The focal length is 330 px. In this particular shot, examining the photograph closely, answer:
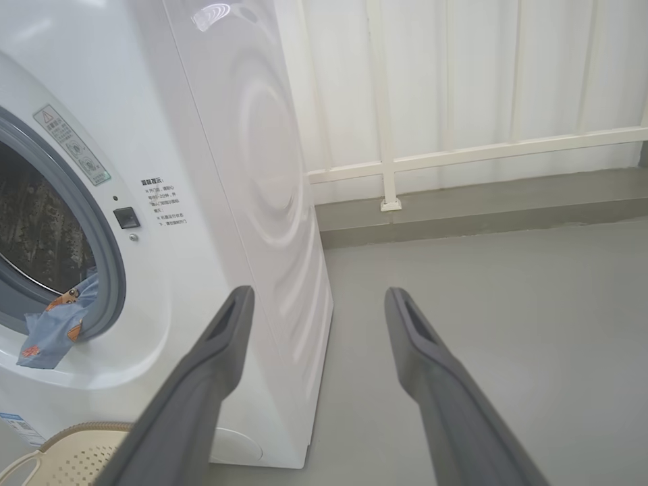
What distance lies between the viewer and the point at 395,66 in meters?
1.12

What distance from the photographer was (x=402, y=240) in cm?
120.9

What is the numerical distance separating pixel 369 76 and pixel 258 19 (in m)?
0.70

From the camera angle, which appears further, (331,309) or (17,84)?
(331,309)

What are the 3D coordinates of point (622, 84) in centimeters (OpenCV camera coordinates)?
(92.2, -49.2, 106.3)

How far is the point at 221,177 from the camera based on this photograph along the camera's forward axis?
13.86 inches

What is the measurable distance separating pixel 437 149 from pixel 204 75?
1031 millimetres

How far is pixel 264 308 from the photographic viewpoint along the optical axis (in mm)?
427

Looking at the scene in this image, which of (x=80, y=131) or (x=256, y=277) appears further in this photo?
(x=256, y=277)

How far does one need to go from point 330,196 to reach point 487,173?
596mm

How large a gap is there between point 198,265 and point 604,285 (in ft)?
3.08

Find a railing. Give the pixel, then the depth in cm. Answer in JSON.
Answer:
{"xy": [519, 145], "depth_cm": 115.3}

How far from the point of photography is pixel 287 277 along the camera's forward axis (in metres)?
0.54

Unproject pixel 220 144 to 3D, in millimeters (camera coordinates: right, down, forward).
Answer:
(-109, -103, 357)

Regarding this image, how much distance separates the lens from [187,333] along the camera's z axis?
386mm

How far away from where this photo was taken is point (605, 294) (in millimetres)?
778

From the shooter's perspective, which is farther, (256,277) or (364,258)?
(364,258)

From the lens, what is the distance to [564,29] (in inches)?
40.16
